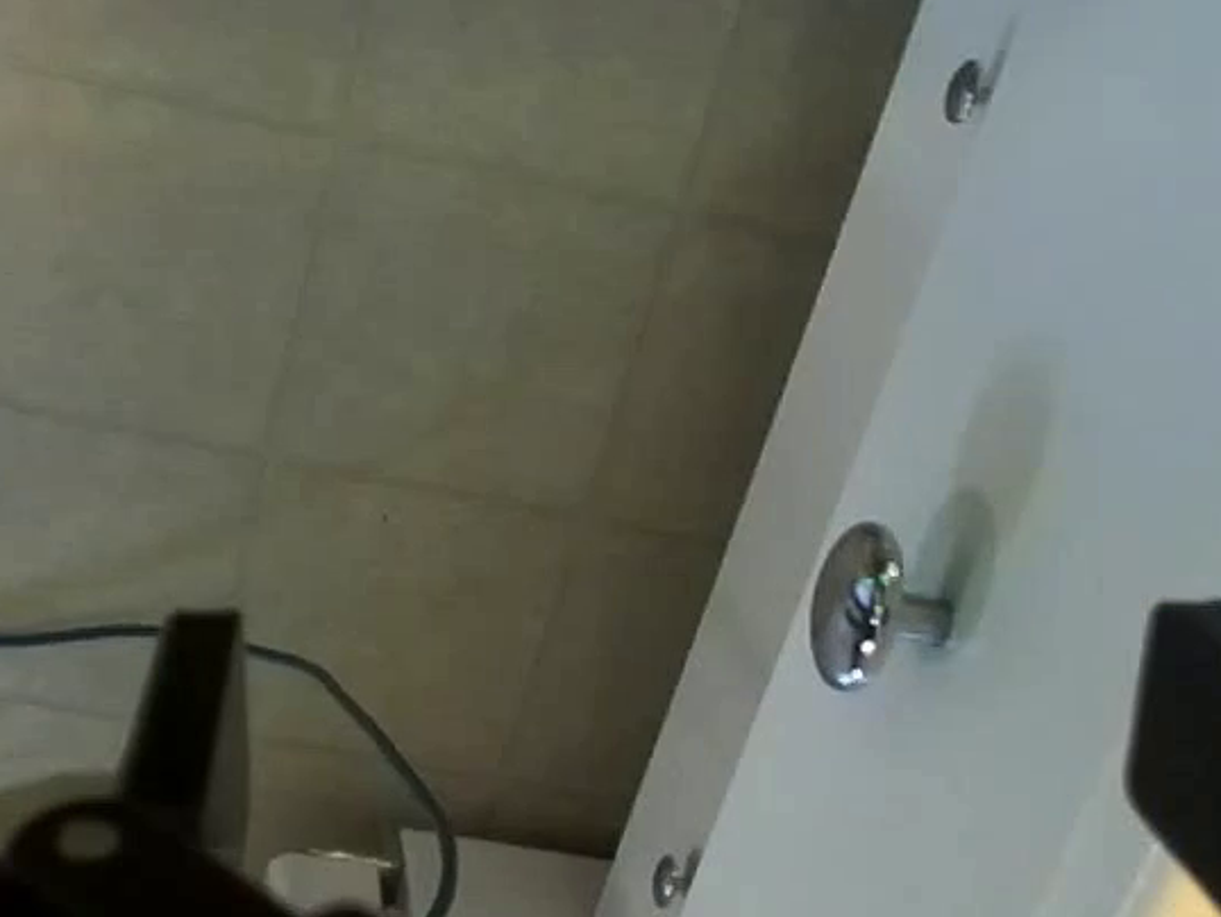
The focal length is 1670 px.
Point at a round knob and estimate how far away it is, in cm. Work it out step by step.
Location: (865, 616)
Edges: (838, 539), (888, 645)
Apparent size = √((888 − 838)² + (645 − 539)²) = 117 px
True size ≈ 2.2 cm
Depth = focal length × true size / apparent size = 1670 × 2.2 / 117 = 31.4 cm
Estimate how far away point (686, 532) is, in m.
1.150
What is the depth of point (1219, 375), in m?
0.236
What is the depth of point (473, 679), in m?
1.191
